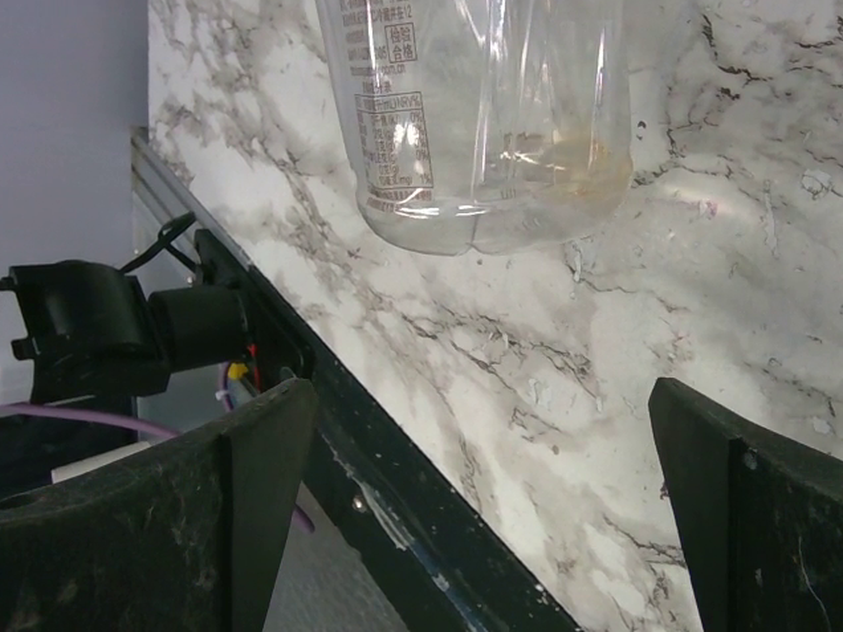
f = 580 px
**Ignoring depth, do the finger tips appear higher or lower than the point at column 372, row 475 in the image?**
higher

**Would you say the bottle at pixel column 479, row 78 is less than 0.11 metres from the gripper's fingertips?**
yes

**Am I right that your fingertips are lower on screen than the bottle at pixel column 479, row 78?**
yes

